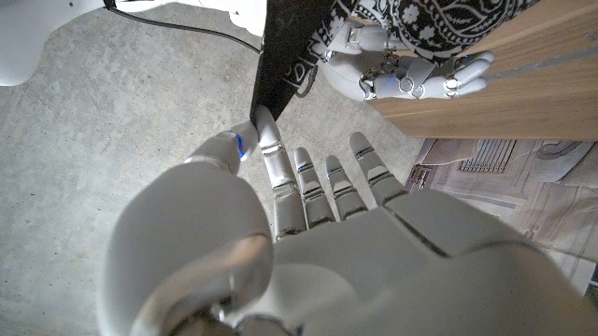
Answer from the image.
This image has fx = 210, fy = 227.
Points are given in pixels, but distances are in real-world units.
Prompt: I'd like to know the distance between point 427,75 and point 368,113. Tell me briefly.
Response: Best guess: 76.6 cm.

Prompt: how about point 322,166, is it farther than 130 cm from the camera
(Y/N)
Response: N

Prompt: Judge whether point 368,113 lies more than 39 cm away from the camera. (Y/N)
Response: Y

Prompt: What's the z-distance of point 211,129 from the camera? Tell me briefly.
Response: About 81.1 cm from the camera.

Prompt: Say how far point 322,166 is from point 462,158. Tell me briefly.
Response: 51.4 cm or so.

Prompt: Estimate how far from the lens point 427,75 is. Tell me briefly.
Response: The camera is 21.6 cm from point 427,75.

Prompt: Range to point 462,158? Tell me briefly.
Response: It's roughly 75.0 cm from the lens.

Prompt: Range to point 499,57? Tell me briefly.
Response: Around 42.9 cm.

